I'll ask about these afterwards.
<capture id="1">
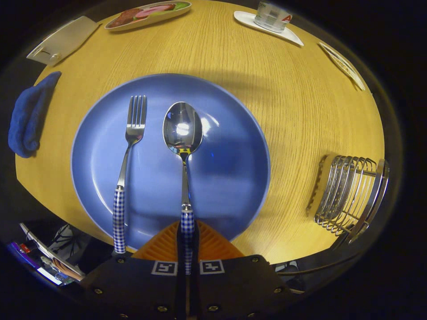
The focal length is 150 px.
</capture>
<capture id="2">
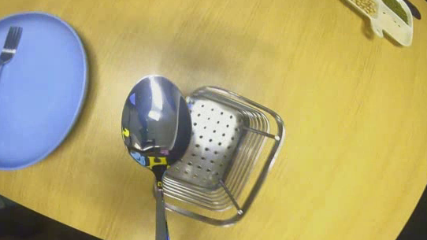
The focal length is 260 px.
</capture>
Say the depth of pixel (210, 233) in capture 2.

About 10.8 in

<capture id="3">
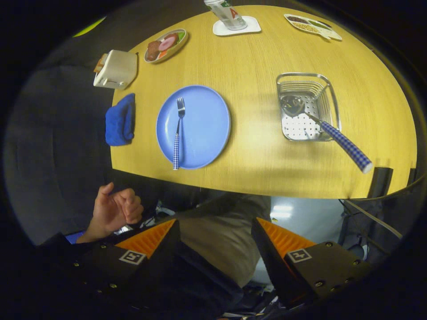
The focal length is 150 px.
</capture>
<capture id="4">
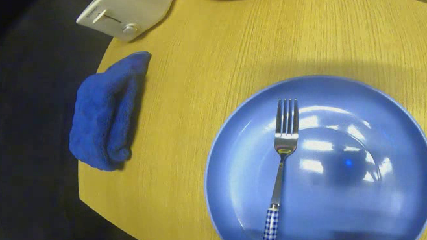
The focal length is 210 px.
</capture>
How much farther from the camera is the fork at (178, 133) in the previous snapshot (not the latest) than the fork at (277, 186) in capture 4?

6.5 in

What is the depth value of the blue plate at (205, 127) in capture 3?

About 12.4 in

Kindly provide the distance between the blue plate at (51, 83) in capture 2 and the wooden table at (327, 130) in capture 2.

About 12.7 in

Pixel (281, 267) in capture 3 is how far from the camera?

About 2.3 in

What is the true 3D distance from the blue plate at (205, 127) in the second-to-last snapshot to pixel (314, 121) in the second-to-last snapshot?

About 8.8 in

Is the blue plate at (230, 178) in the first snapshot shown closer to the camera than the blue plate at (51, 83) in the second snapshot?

Yes

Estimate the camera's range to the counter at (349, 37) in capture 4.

About 7.4 in

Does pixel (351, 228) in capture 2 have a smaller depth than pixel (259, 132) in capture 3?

No

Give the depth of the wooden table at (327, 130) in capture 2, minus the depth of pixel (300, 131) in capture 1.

5.8 in

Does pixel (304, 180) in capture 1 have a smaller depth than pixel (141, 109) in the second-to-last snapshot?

Yes

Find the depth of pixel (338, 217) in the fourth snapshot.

About 5.6 in

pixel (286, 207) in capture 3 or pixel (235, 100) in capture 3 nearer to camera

Pixel (235, 100) in capture 3

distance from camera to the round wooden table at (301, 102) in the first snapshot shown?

About 6.0 in

